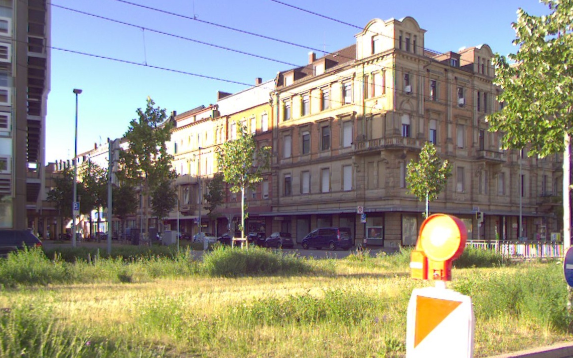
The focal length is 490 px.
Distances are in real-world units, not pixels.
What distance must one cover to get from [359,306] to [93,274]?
8.49 metres

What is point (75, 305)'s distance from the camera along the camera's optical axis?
7.98 m

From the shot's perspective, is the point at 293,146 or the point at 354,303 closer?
the point at 354,303

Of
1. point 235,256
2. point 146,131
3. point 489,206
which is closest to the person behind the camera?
point 235,256

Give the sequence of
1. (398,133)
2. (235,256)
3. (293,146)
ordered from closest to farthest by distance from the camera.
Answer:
(235,256) → (398,133) → (293,146)

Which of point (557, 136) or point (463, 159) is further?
point (463, 159)

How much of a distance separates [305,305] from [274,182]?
4692cm

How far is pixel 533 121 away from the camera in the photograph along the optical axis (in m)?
9.55

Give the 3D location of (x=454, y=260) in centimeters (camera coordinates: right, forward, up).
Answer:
(708, 2142, -336)

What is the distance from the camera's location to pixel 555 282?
753cm

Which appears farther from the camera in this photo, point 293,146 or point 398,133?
point 293,146

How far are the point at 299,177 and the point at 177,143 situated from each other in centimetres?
2690

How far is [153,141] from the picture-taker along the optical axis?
26.2 metres

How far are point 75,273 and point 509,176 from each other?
5074 centimetres

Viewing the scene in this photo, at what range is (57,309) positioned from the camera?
7.85 meters

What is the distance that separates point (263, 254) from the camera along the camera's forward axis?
54.9 feet

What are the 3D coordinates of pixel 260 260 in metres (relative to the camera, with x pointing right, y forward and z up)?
(-0.92, 16.60, -2.67)

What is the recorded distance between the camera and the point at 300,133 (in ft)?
172

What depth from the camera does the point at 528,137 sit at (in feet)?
31.5

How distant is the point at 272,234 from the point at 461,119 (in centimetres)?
2123

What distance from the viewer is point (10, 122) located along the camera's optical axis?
1163 inches

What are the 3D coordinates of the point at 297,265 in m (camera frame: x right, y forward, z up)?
(0.37, 17.01, -2.89)

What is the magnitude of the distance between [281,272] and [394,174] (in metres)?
29.8
